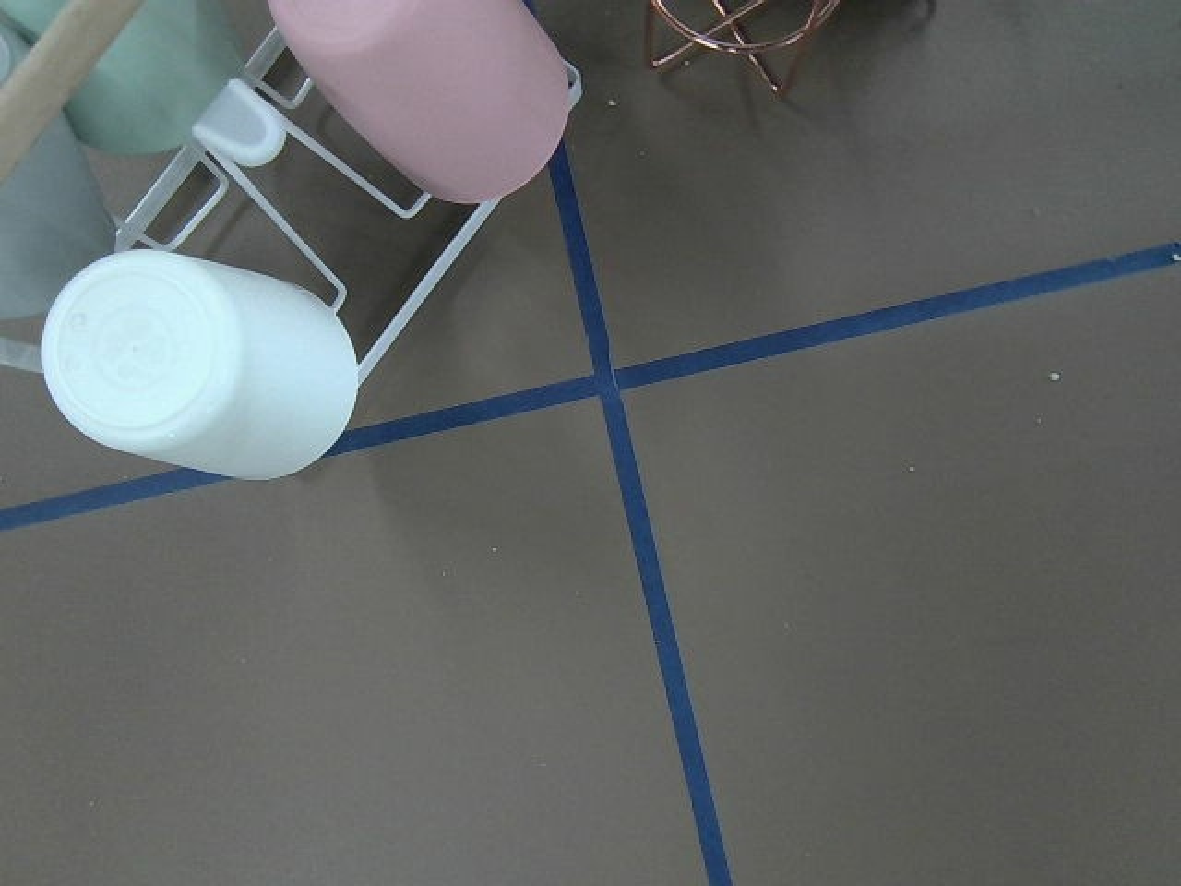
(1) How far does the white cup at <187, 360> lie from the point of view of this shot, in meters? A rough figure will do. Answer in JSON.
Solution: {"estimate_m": 0.24}
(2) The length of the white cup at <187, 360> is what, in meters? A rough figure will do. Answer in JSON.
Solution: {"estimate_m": 0.10}
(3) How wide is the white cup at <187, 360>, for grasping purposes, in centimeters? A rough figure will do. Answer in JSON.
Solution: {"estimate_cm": 6}
